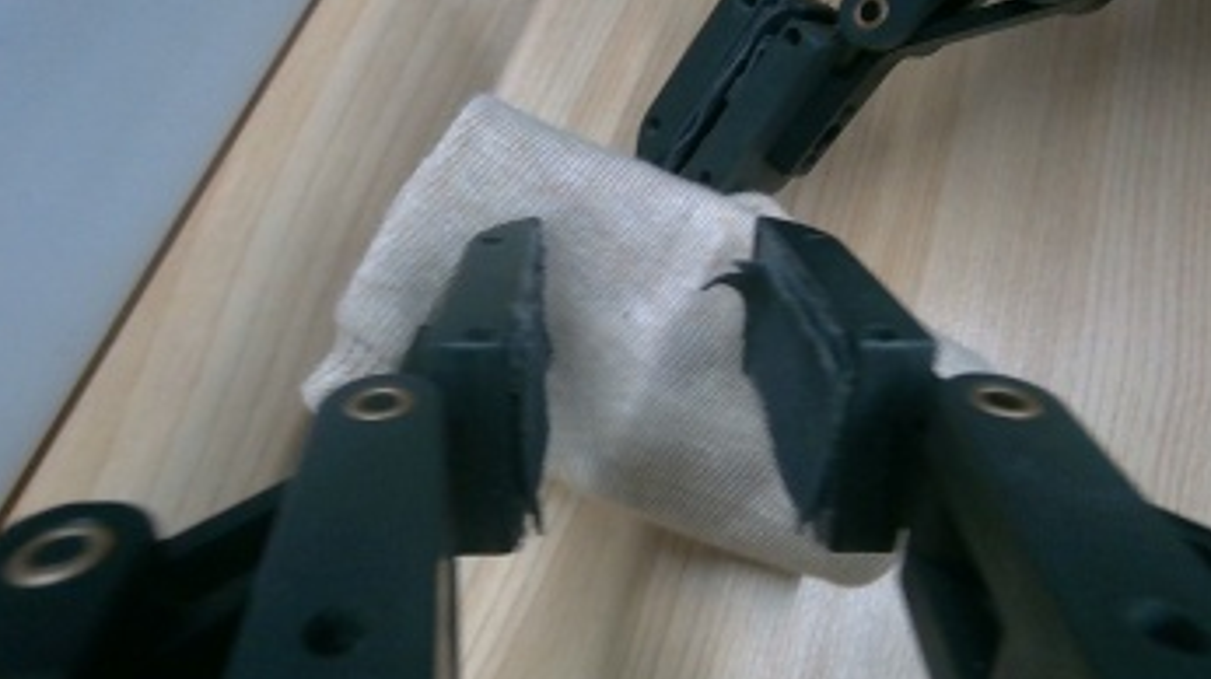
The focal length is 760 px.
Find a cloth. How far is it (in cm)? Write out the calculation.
Location: (659, 442)
Edge pixels: (590, 495), (698, 187)
Apparent size = √((698 - 590)² + (495 - 187)²) = 326 px
Physical size ≈ 4.7 cm
Distance from the camera = focal length × physical size / apparent size = 760 × 4.7 / 326 = 11.0 cm
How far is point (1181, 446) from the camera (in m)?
0.136
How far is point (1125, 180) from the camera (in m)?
0.156
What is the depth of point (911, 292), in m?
0.145
